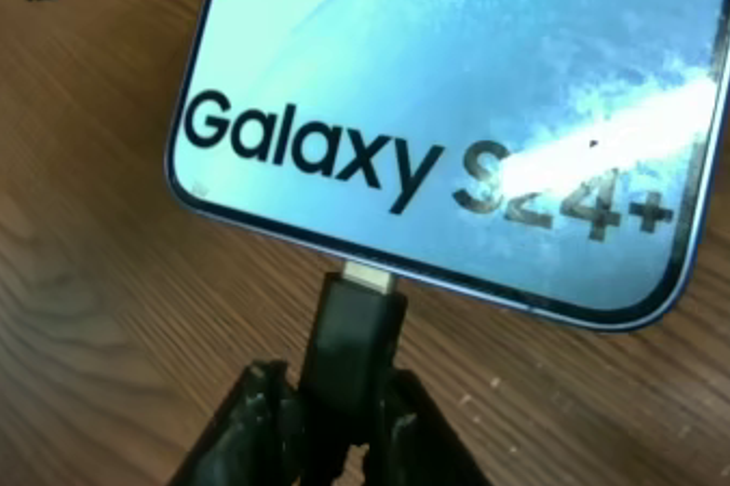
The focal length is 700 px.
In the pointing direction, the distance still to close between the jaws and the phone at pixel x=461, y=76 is 1.2 cm.
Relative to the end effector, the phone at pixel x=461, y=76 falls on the right.
